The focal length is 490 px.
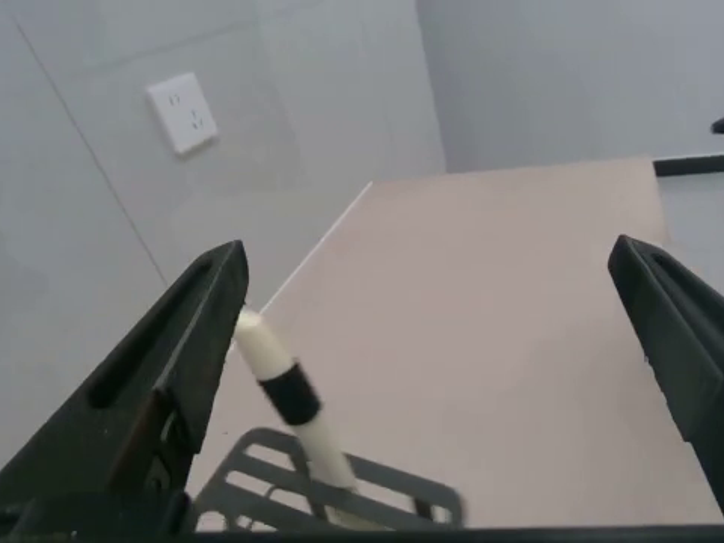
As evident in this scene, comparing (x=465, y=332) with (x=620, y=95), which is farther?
(x=620, y=95)

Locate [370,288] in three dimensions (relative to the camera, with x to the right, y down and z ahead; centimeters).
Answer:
(1.6, 2.9, 81.2)

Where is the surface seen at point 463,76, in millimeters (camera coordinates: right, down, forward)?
(431, -820, 2036)

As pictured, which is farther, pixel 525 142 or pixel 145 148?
pixel 525 142

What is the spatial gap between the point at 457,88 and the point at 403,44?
0.775 m

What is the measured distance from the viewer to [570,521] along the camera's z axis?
0.386 metres

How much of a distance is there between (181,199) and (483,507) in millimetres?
507

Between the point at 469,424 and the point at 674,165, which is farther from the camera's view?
the point at 674,165

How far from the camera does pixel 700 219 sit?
1.752 m

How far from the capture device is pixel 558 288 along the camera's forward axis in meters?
0.671

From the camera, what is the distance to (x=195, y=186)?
2.203 ft

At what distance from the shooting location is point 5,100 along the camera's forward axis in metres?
0.471

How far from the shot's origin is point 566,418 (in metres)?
0.478

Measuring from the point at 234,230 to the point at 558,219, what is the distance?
1.782ft

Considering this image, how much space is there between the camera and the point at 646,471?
404 millimetres

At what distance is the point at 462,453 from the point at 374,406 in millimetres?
130

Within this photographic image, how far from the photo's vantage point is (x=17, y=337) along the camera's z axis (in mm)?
476

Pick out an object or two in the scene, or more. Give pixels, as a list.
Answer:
- utensil [284, 383]
